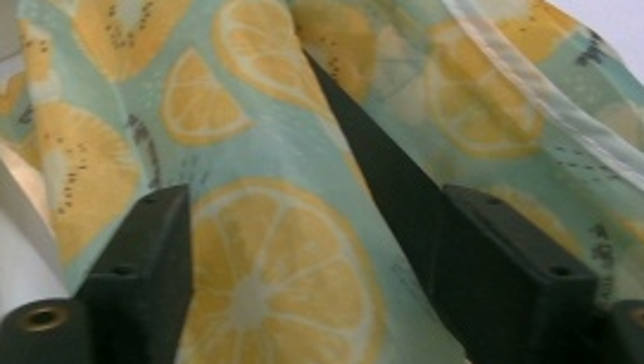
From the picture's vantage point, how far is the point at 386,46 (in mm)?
174

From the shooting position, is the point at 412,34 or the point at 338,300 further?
the point at 412,34

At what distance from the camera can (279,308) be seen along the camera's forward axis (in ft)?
0.301

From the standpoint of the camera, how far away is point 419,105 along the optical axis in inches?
6.72

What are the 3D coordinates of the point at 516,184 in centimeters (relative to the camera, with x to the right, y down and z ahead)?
(5.6, 0.1, 15.5)

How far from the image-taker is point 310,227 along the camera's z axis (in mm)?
96

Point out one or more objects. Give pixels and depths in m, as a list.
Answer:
- big printed orange slice (267, 308): 0.093 m

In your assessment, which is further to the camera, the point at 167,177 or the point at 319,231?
the point at 167,177

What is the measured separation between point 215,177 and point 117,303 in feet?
0.156

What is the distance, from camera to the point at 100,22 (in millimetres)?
157

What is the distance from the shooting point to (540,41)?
15.9cm

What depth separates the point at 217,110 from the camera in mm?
120

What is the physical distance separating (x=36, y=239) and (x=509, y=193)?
0.516ft

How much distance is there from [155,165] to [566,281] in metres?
0.092

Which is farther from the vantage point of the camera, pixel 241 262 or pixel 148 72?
pixel 148 72

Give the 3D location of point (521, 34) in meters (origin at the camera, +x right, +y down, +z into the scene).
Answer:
(0.059, -0.044, 0.160)

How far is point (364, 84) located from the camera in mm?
180
